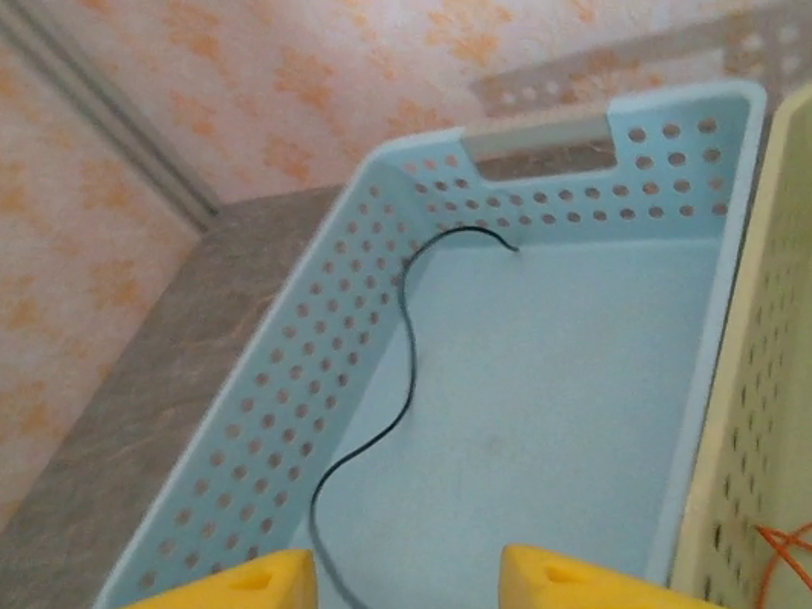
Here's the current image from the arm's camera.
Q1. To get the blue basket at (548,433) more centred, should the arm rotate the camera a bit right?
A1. Yes.

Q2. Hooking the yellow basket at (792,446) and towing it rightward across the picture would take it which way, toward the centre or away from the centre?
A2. Away from the centre.

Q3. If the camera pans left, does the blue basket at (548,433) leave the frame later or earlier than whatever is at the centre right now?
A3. Earlier.

